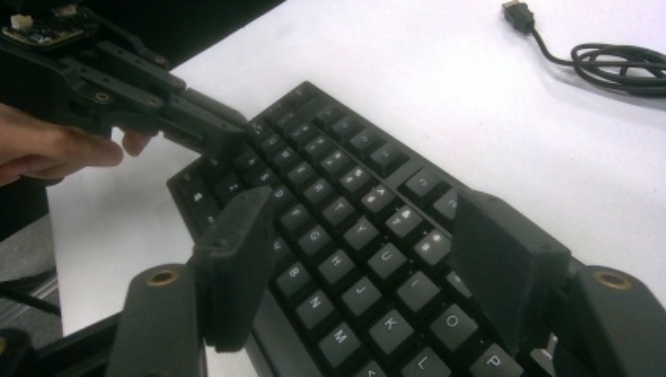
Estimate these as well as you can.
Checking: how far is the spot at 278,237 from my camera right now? 17.8 cm
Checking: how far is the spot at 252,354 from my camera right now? 15.1 cm
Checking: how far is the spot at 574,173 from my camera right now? 17.7 cm
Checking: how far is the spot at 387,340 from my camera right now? 13.3 cm
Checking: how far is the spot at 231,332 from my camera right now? 7.2 cm
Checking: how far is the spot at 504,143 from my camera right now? 20.0 cm
